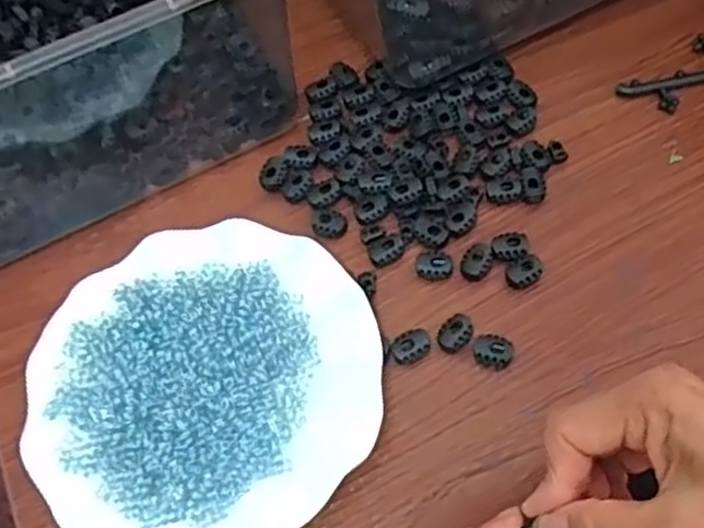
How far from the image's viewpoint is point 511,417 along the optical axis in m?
0.389

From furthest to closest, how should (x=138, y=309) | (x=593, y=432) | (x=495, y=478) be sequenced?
1. (x=138, y=309)
2. (x=495, y=478)
3. (x=593, y=432)

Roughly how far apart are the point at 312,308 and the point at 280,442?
0.248ft

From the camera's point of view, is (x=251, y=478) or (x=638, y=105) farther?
(x=638, y=105)

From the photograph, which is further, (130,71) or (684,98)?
(130,71)

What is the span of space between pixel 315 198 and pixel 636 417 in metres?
0.252

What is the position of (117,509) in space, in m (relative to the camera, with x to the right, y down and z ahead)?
(-0.114, 0.121, 0.371)

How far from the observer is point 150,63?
50.2cm

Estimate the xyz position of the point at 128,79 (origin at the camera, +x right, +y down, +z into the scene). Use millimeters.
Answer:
(-145, -121, 497)

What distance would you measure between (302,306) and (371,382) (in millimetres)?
65

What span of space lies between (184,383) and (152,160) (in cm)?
16.2

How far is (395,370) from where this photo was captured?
0.407 metres

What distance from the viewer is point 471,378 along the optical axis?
400mm

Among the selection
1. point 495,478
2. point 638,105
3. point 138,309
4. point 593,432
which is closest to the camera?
point 593,432

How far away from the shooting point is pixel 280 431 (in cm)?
38.8

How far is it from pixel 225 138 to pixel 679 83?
11.86 inches

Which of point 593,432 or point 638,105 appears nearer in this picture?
point 593,432

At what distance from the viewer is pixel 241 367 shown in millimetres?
398

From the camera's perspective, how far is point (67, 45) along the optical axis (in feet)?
1.158

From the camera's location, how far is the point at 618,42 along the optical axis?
0.491 meters

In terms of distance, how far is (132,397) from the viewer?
39.6 cm

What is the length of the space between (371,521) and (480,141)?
0.239 metres

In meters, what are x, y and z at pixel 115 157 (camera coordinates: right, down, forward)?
(-0.148, -0.067, 0.478)
